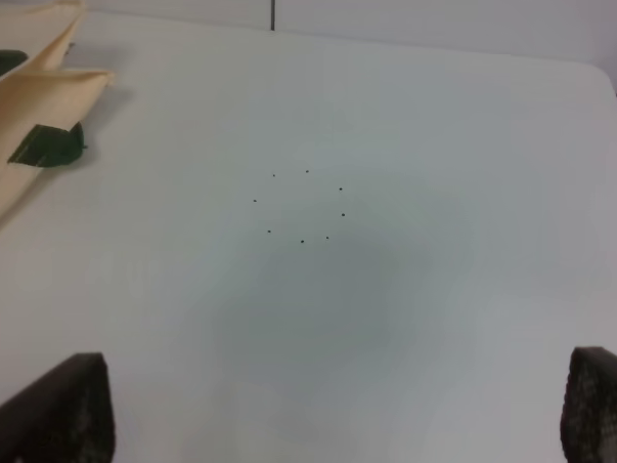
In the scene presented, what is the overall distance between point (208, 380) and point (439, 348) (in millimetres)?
159

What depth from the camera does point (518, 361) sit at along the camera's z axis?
428mm

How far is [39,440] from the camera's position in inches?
3.54

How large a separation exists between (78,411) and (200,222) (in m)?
0.407

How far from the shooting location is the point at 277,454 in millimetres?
377

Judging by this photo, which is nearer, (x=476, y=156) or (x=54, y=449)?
(x=54, y=449)

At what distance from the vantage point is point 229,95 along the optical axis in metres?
0.621

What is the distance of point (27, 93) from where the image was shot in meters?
0.541

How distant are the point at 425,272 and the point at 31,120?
35.1 cm

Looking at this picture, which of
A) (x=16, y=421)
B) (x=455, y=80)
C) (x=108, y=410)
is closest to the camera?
(x=16, y=421)

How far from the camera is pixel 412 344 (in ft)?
1.423

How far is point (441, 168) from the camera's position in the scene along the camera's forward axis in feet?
1.840

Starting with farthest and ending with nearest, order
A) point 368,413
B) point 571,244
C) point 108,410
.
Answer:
point 571,244, point 368,413, point 108,410

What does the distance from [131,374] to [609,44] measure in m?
0.595

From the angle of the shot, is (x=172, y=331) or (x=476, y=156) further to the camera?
(x=476, y=156)

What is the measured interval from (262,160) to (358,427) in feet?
0.858

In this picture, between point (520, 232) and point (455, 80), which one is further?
point (455, 80)

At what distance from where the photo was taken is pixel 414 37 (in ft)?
2.293

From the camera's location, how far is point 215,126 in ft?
1.931

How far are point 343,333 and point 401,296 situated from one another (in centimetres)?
5.6

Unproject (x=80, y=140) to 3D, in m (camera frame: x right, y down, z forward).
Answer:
(-0.190, -0.076, 0.528)

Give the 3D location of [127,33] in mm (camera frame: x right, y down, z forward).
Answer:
(-197, -216, 690)

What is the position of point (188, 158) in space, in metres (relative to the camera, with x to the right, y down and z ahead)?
(-0.106, -0.065, 0.557)
